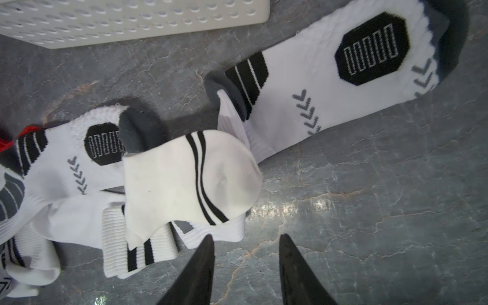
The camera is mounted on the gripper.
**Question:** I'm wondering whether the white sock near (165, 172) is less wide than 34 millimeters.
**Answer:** No

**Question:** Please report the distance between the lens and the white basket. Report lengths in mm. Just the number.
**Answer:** 152

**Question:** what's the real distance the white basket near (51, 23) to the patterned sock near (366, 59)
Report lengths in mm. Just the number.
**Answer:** 279

